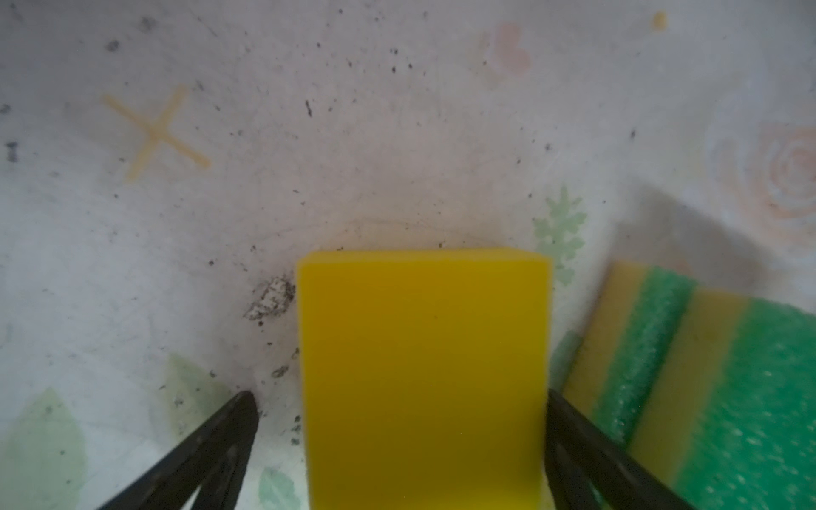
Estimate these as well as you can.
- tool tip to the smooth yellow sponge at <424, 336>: 3 centimetres
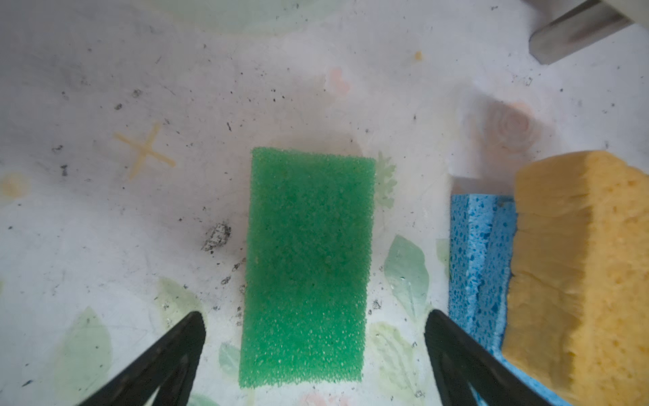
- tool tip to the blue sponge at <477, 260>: 12 centimetres
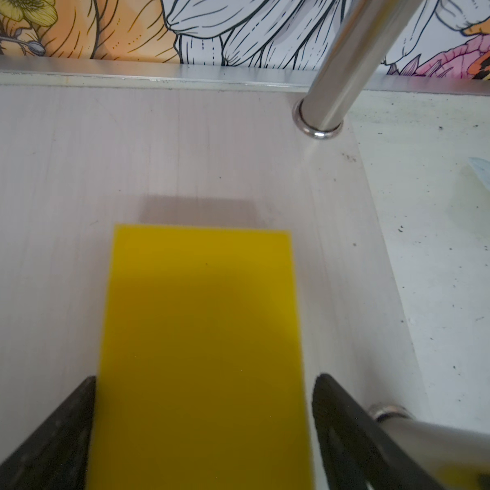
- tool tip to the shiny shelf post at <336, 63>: 15 centimetres
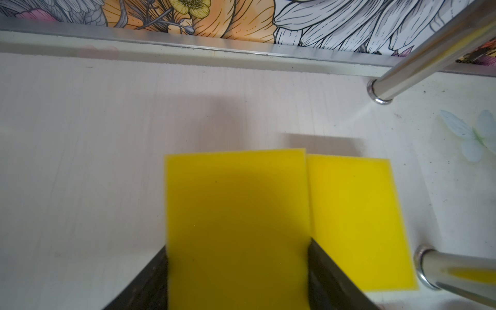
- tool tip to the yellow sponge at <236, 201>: 3 centimetres
